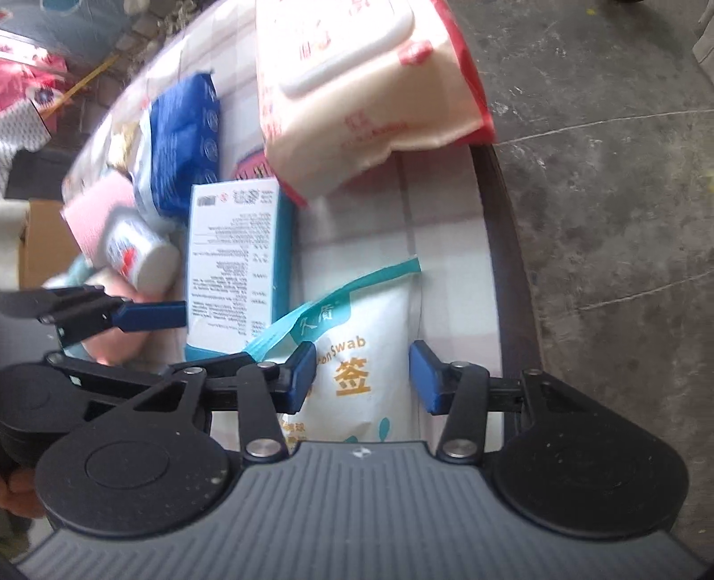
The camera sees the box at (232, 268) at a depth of 19.2 cm.
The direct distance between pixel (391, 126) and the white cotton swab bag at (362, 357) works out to 9.8 cm.
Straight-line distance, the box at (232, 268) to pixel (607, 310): 62.9 cm.
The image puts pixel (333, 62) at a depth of 12.8 cm.
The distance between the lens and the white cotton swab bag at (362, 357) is 12.5 cm.
